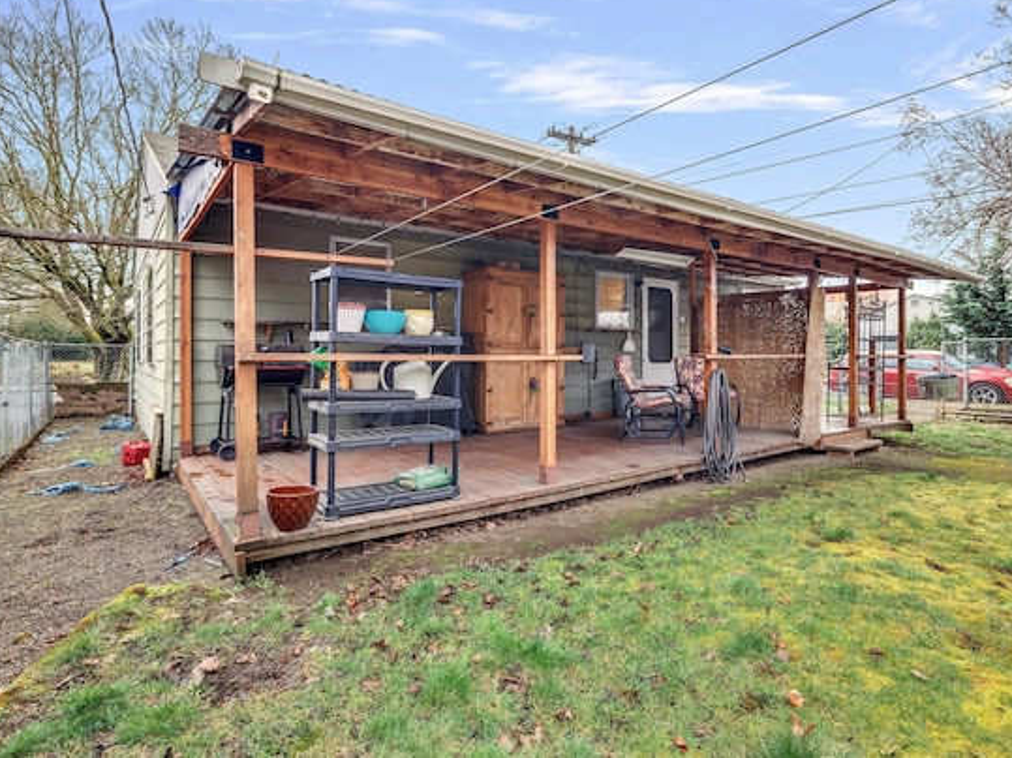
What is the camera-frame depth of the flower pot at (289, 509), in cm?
296.5
